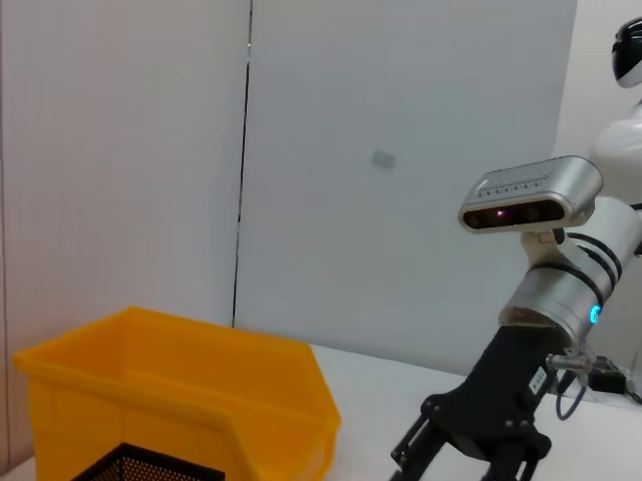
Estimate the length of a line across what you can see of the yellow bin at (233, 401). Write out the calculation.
True size ≈ 23.2 cm
Edges: (30, 394), (330, 394)
Size in the image = 330 − 30 = 300 px
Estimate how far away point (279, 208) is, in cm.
85.4
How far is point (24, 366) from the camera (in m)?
0.448
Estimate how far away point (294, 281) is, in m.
0.864
